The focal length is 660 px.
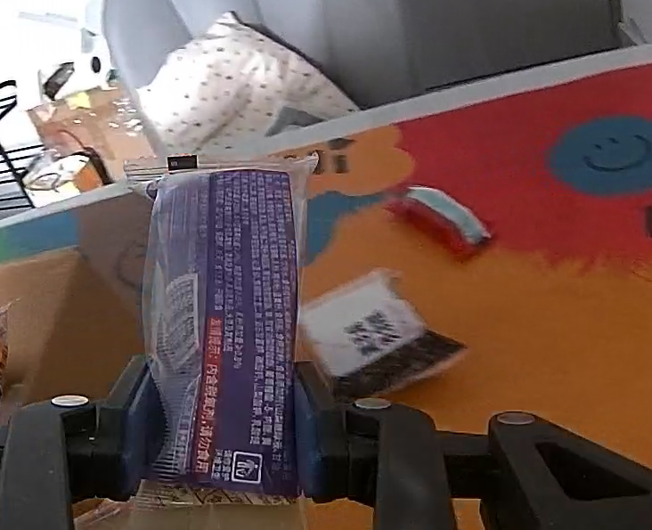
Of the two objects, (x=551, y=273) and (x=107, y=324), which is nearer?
(x=107, y=324)

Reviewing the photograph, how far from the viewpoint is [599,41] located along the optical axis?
6.205ft

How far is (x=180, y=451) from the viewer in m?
0.12

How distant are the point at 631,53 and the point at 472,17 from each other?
1.50 m

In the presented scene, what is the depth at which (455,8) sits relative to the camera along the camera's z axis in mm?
1852

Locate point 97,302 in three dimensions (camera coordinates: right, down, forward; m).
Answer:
(-0.104, 0.018, 0.292)

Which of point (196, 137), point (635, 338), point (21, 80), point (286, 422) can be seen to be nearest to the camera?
point (286, 422)

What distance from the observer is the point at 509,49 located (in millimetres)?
1932

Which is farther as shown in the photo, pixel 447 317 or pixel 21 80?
pixel 21 80

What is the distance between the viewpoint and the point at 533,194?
0.39 meters

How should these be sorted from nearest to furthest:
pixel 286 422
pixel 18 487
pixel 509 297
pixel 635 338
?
1. pixel 18 487
2. pixel 286 422
3. pixel 635 338
4. pixel 509 297

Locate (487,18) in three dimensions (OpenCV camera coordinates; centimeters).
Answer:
(50.5, -72.7, 186.9)

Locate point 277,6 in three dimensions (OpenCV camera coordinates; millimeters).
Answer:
(-69, -405, 990)

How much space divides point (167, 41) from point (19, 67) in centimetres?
120.1

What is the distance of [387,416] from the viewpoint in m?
0.10

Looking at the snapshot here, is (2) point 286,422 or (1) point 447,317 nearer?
(2) point 286,422

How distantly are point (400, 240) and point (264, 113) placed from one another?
2.029 feet

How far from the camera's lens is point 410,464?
82 mm

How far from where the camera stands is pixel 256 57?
3.095 ft

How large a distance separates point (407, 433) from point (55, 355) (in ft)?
0.66

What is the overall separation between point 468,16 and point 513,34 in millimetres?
155

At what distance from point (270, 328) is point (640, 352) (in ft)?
0.74

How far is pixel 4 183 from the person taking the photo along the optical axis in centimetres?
217.5
